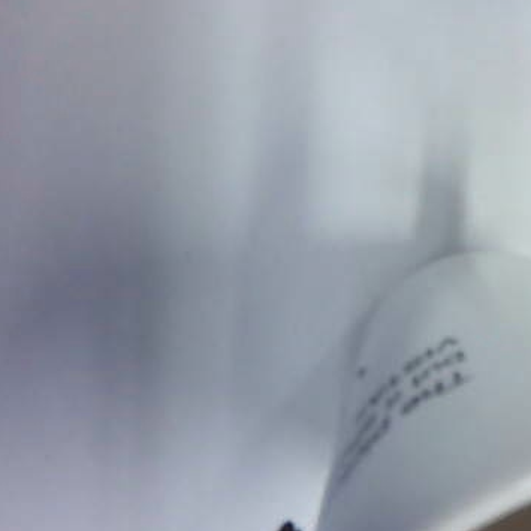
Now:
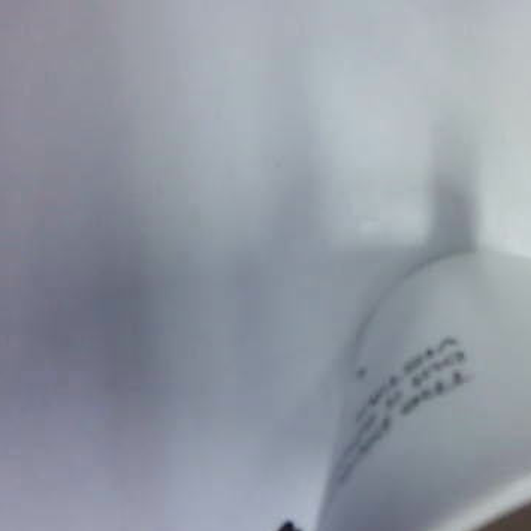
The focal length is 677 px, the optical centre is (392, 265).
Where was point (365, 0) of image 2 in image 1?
[402, 91]
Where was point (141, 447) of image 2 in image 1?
[139, 509]
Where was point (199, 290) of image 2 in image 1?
[214, 356]
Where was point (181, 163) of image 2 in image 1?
[211, 231]
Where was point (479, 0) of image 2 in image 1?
[508, 100]
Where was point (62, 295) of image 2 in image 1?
[79, 350]
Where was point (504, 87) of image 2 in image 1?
[524, 183]
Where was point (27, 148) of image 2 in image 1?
[64, 205]
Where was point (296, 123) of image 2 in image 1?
[325, 201]
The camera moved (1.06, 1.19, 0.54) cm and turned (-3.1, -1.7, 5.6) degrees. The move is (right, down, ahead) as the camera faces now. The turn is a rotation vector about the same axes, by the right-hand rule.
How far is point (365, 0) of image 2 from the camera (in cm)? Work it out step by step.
Match in image 1: (402, 91)
Lens distortion: small
Without the rotation = (402, 91) rotated by (3.1, 1.7, -5.6) degrees = (403, 50)
Disparity in y = 50 - 0 = 50 px
Pixels from centre = 50 - 265 = -215 px
Depth = (focal length * move down - pixels from centre * move ahead) / disparity = (677 * 1.19 - (-215) * 0.54) / 50 = (805.63 - (-116.1)) / 50 = 921.73 / 50 = 18.4 cm
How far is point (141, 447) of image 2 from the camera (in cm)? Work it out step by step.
Match in image 1: (139, 509)
Lens distortion: small
Without the rotation = (139, 509) rotated by (3.1, 1.7, -5.6) degrees = (188, 488)
Disparity in x = 188 - 141 = 47 px
Pixels from centre = 188 - 392 = -204 px
Depth = (focal length * move right - pixels from centre * move ahead) / disparity = (677 * 1.06 - (-204) * 0.54) / 47 = (717.62 - (-110.16)) / 47 = 827.78 / 47 = 17.6 cm
